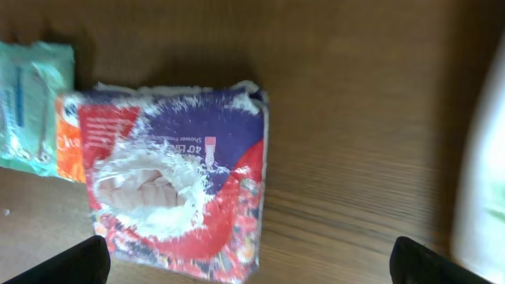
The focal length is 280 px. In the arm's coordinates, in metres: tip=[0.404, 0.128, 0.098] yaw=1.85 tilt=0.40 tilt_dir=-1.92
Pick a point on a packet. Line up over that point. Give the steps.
Packet: pixel (175, 147)
Spot straight below the gripper: (297, 170)
Offset right in the image ≈ -0.061 m
Offset up in the image ≈ 0.023 m
Image right, in the arm's axes = (cos(yaw), sin(yaw)) = (cos(1.85), sin(1.85)) = (-0.276, 0.961)
Image up, in the arm's axes = (-sin(yaw), cos(yaw)) = (-0.961, -0.276)
Move = offset right × image right + offset up × image up = -0.061 × (-0.276, 0.961) + 0.023 × (-0.961, -0.276) = (-0.005, -0.065) m
New position = tip + move = (0.404, 0.128) + (-0.005, -0.065) = (0.399, 0.063) m
Length of the move = √((-0.005)² + (-0.065)²) = 0.065 m
Already lined up (within 0.02 m)? 0.065 ≥ 0.02, so no
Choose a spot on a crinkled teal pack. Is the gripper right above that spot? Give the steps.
Crinkled teal pack: pixel (31, 70)
Spot straight below the gripper: (297, 170)
Offset right in the image ≈ -0.210 m
Offset up in the image ≈ 0.073 m
Image right, in the arm's axes = (cos(yaw), sin(yaw)) = (cos(1.85), sin(1.85)) = (-0.276, 0.961)
Image up, in the arm's axes = (-sin(yaw), cos(yaw)) = (-0.961, -0.276)
Move = offset right × image right + offset up × image up = -0.210 × (-0.276, 0.961) + 0.073 × (-0.961, -0.276) = (-0.012, -0.222) m
New position = tip + move = (0.404, 0.128) + (-0.012, -0.222) = (0.392, -0.094) m
Length of the move = √((-0.012)² + (-0.222)²) = 0.222 m
Lined up (within 0.02 m)? 0.222 ≥ 0.02, so no
